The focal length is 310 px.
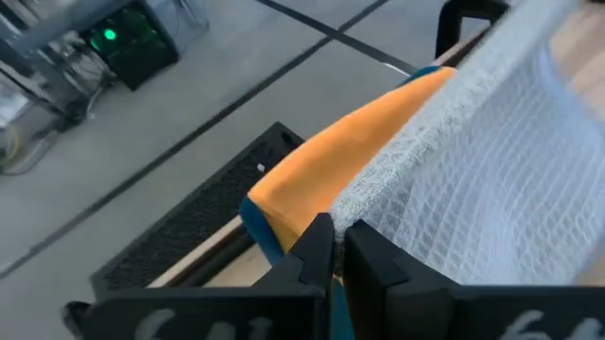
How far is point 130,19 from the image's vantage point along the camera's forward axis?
2076 millimetres

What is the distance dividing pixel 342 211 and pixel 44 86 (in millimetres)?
3233

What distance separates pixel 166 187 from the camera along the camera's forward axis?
5.476 ft

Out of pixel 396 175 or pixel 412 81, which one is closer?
pixel 396 175

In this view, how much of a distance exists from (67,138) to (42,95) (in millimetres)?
615

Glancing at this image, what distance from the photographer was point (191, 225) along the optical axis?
0.72 metres

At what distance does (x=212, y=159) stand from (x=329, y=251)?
1.70 meters

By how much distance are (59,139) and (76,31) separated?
79.0 centimetres

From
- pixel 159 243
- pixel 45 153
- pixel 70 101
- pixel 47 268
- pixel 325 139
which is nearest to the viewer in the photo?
pixel 325 139

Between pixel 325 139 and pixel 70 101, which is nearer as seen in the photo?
pixel 325 139

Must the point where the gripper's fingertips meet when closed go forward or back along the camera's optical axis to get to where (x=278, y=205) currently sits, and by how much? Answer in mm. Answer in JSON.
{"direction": "forward", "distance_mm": 151}

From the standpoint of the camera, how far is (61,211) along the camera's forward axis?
1.80 m

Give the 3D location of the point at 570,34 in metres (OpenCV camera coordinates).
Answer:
(0.325, -0.171, 0.372)

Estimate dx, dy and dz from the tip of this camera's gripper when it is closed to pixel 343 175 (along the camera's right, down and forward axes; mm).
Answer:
(23, -17, 158)

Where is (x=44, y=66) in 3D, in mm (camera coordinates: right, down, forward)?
(-1873, -769, 2179)

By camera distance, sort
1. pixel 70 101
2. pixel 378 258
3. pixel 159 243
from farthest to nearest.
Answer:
pixel 70 101 → pixel 159 243 → pixel 378 258

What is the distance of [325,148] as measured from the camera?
0.26 m

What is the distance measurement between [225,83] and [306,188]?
6.426 feet

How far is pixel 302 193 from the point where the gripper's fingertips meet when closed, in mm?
154

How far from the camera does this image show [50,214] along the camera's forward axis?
1806 mm

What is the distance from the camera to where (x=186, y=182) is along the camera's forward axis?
1.65 metres

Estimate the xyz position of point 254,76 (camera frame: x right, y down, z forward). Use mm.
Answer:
(-329, -637, 1999)

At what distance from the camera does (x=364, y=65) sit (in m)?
1.76

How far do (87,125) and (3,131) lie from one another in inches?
28.56

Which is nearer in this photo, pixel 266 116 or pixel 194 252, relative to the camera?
pixel 194 252

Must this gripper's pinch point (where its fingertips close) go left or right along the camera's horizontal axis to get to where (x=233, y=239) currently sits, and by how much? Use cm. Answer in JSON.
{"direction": "left", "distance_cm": 8.6}

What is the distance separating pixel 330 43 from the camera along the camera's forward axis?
1967 millimetres
